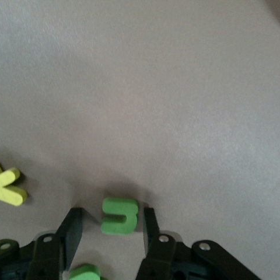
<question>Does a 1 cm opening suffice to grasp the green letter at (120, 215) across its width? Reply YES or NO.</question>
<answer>NO</answer>
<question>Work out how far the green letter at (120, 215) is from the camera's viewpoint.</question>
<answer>It's roughly 15.6 cm from the lens.</answer>
